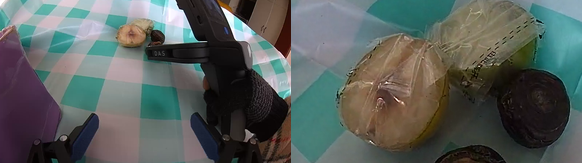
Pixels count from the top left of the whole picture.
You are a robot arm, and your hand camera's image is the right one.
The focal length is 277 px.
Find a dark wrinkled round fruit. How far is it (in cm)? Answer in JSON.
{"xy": [533, 108], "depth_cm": 13.3}
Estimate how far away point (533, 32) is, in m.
0.140
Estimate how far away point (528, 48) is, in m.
0.140
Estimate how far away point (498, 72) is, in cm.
13.6
